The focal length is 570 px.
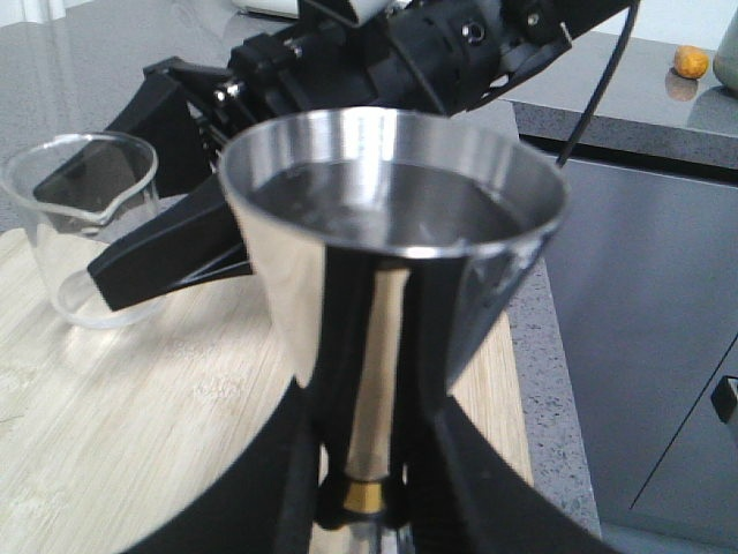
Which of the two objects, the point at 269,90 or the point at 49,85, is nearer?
the point at 269,90

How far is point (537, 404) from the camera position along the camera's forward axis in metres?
0.282

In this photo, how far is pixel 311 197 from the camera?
0.320 ft

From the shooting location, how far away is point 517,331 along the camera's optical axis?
0.327 meters

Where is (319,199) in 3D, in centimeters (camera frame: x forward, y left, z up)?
(9.8, 0.9, 0.9)

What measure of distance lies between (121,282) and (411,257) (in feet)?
0.547

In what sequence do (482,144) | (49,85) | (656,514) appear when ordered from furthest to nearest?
1. (656,514)
2. (49,85)
3. (482,144)

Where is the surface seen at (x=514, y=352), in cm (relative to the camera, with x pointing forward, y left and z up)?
(31.3, -8.0, -5.4)

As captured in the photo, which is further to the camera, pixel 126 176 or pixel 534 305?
pixel 534 305

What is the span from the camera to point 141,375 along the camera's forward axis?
0.243 m

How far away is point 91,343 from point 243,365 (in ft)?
0.223

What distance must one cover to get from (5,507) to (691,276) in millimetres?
835

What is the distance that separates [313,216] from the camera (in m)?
0.096

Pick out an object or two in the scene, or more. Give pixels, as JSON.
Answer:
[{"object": "beaker", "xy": [87, 231]}]

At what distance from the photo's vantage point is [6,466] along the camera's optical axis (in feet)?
0.660

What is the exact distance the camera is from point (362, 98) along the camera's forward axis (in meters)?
0.242

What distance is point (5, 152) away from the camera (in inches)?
17.10

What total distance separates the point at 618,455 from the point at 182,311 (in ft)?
3.182
